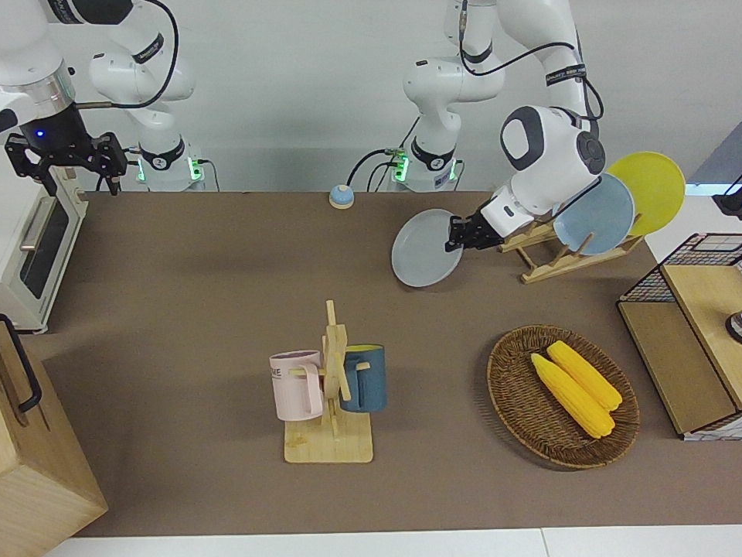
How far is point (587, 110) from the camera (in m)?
0.849
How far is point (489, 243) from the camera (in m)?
0.997
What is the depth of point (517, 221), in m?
0.840
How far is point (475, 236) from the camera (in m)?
0.959
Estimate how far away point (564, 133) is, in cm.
76.2
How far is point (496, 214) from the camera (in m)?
0.836
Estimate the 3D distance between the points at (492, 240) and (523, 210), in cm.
16.2
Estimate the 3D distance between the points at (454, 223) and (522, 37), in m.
0.348
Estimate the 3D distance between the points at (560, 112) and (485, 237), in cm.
26.2
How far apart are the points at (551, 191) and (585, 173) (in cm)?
5.6
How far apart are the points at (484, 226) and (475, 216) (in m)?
0.028
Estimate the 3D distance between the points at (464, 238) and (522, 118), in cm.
26.0
